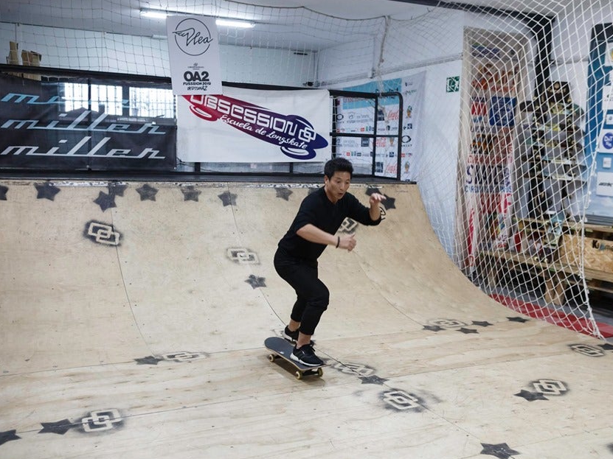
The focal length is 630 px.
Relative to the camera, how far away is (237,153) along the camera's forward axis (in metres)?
7.29

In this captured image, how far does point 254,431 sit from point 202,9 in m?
7.44

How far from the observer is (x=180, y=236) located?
582 cm

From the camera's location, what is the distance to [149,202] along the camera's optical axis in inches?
234

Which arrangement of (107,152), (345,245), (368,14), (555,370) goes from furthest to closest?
(368,14), (107,152), (555,370), (345,245)

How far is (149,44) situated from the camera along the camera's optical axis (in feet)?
38.6

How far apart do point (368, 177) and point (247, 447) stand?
5619 mm

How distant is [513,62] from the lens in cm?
802

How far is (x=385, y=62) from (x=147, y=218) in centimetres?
508

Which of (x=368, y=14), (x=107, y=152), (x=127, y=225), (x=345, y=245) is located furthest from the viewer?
(x=368, y=14)

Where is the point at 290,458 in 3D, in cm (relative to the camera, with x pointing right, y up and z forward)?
(-8, -112, 305)

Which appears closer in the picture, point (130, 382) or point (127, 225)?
point (130, 382)

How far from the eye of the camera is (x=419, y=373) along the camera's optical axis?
14.3 feet

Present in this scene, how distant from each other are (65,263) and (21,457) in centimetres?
245

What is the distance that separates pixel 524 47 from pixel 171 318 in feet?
19.1

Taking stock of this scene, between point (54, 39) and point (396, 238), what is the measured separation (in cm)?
774

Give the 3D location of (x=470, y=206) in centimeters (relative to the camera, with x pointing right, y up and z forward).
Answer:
(211, 29, 800)

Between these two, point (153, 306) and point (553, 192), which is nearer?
point (153, 306)

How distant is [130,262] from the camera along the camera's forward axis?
5.41 meters

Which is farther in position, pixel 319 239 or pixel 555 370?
pixel 555 370

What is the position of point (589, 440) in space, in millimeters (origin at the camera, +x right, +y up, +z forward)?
(1536, -1144, 3361)

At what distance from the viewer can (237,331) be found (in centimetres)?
503

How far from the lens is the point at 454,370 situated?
445cm
